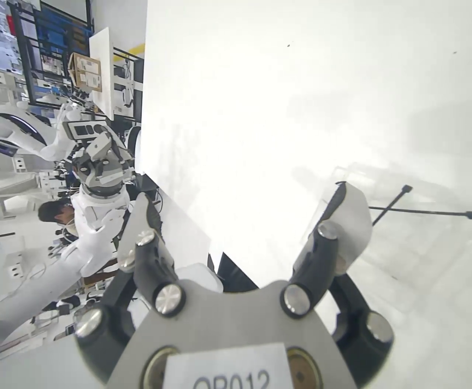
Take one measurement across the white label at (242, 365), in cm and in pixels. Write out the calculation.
Real size ~ 3.2 cm
Endpoints: (166, 365), (288, 365)
Apparent size = 288 - 166 = 122 px
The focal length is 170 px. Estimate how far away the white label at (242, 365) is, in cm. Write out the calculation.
Distance from the camera = focal length * real size / apparent size = 170 * 3.2 / 122 = 4.5 cm
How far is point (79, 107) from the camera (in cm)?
118.1
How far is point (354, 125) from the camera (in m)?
0.178
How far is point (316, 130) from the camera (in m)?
0.204
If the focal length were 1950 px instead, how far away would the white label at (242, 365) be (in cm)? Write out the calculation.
Distance from the camera = focal length * real size / apparent size = 1950 * 3.2 / 122 = 51.1 cm
